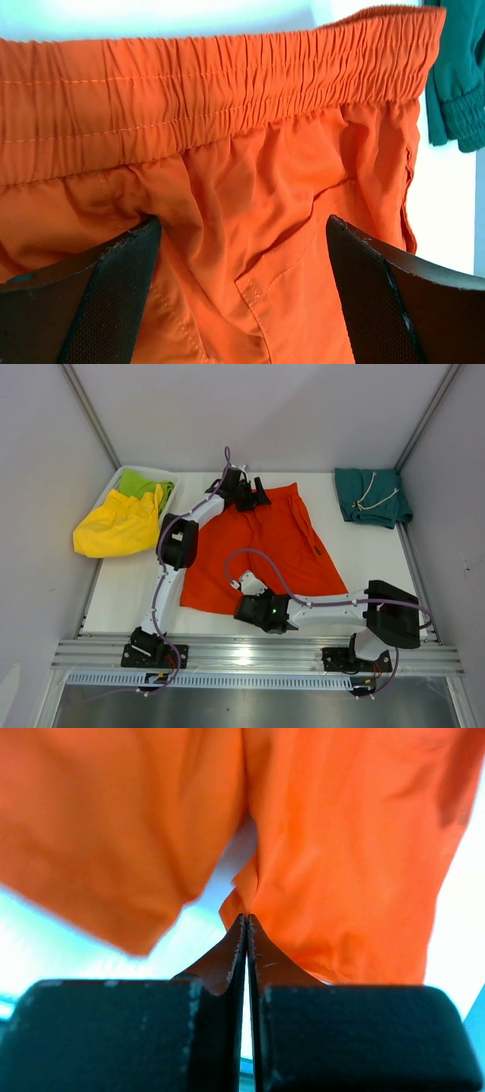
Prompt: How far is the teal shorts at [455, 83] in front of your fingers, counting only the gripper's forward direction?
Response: 9.0 in

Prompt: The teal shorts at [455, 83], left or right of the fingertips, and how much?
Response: right: 9.8 in

